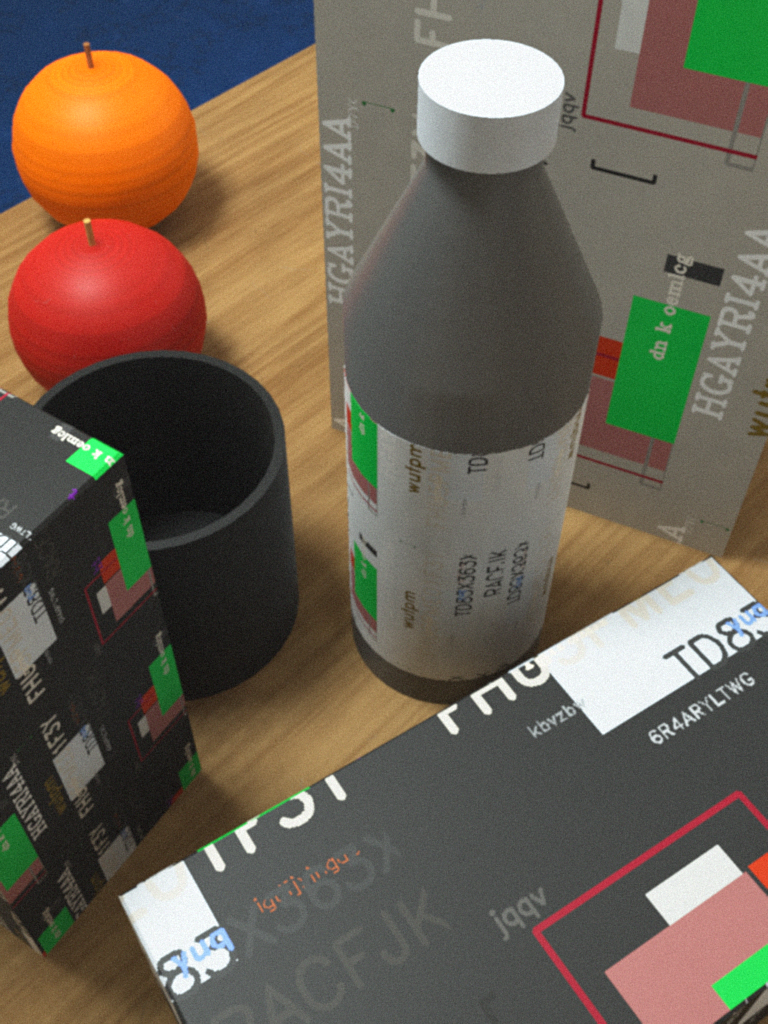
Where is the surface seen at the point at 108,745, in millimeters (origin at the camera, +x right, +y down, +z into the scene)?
(-71, 60, 300)

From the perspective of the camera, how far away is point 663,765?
0.292 meters

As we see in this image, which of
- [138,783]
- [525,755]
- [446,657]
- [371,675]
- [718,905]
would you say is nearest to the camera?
[718,905]

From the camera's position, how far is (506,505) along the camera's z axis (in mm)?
300

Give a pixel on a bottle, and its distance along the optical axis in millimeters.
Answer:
(466, 382), 266 millimeters

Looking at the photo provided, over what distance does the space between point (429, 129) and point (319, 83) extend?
0.111m

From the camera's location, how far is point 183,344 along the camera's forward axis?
0.427m

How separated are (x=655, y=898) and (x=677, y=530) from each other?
6.63 inches

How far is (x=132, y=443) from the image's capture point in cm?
38.8

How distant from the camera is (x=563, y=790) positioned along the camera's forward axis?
288 mm

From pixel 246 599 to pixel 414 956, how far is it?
0.408 feet

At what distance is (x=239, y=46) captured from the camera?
1.860 m

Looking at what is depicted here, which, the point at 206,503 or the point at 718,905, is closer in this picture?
the point at 718,905

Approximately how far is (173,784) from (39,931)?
0.179 feet

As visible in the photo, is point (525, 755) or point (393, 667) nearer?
point (525, 755)

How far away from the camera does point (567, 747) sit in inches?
11.63

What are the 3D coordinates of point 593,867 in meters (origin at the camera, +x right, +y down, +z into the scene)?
(0.049, 0.084, 0.275)

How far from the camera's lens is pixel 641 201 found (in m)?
0.323
